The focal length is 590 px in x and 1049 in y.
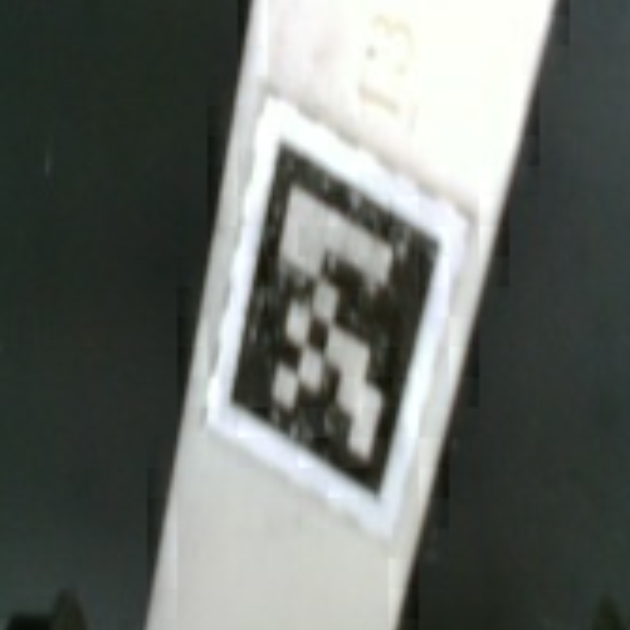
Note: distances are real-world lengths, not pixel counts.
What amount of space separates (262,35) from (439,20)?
2.0cm

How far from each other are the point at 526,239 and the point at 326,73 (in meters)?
0.07

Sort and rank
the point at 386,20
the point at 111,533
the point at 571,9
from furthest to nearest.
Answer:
the point at 111,533, the point at 571,9, the point at 386,20

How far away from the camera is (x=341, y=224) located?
7.0cm

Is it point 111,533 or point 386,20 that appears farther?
point 111,533

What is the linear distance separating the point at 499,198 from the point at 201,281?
3.10 inches

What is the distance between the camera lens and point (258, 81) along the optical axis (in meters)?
0.07

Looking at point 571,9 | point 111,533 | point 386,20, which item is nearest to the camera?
point 386,20

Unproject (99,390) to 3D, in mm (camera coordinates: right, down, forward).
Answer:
(-50, 10, 137)

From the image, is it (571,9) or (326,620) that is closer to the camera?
(326,620)

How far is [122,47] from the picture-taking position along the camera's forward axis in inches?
4.98

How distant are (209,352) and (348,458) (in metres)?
0.02

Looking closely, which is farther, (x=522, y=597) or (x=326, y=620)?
(x=522, y=597)

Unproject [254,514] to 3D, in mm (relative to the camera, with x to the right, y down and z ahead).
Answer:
(-8, 14, 76)

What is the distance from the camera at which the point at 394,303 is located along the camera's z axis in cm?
7.0

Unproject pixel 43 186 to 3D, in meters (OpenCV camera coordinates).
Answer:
(-0.060, -0.016, 0.132)

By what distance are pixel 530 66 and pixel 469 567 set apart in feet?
0.28

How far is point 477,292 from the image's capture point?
0.226 ft

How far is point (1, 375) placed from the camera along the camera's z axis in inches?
5.48

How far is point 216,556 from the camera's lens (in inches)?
3.03

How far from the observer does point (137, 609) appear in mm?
144

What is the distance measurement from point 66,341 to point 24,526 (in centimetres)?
3.0

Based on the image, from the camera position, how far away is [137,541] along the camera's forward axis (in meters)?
0.14
